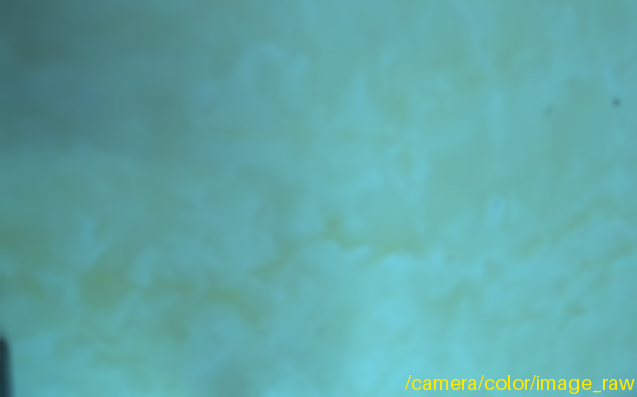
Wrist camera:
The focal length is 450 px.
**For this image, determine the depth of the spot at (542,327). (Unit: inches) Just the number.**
9.7

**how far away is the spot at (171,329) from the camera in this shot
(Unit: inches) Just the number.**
5.9

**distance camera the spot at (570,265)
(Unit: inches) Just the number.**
9.7

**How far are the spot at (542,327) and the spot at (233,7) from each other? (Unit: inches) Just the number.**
8.7

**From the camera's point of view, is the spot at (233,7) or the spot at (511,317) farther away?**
spot at (511,317)

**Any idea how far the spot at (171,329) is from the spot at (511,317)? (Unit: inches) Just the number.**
6.9

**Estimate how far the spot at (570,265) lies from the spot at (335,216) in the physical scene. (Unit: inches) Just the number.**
6.1

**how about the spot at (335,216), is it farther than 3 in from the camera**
Yep

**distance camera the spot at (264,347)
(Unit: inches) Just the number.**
6.6

